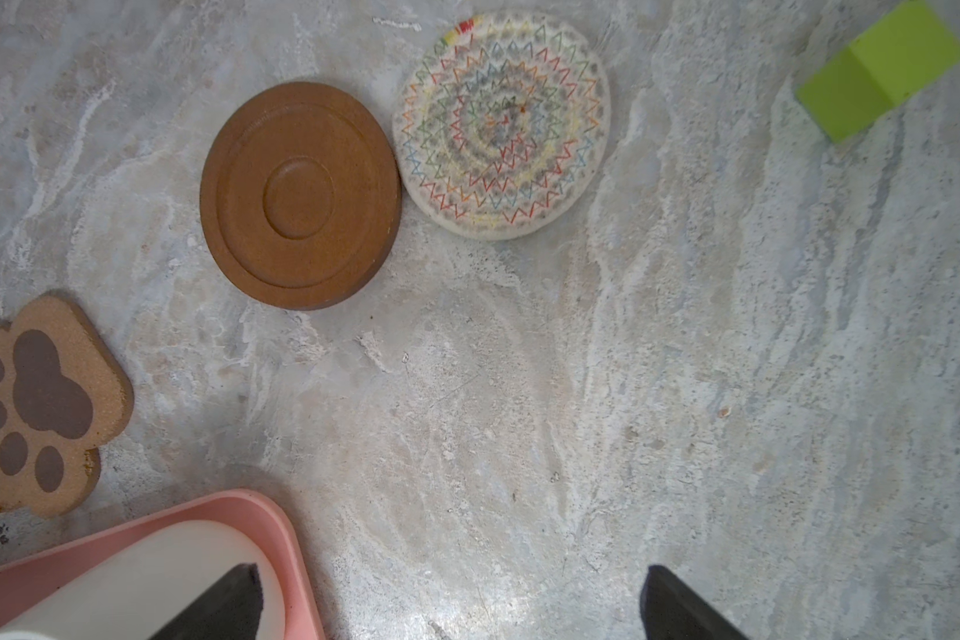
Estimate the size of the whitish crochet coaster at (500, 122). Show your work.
Physical span ≈ 10.6 cm
Opposite edges: (427, 51), (579, 198)
Apparent span = √((579 − 427)² + (198 − 51)²) = 211 px
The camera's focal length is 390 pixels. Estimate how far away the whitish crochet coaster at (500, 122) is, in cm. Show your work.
Distance = focal length × physical span ÷ apparent span = 390 × 10.6 ÷ 211 = 19.6 cm
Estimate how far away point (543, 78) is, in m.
0.196
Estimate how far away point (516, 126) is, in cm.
19.8
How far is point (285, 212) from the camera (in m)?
0.211
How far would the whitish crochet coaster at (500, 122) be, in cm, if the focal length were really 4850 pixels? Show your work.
Distance = focal length × physical span ÷ apparent span = 4850 × 10.6 ÷ 211 = 243.6 cm
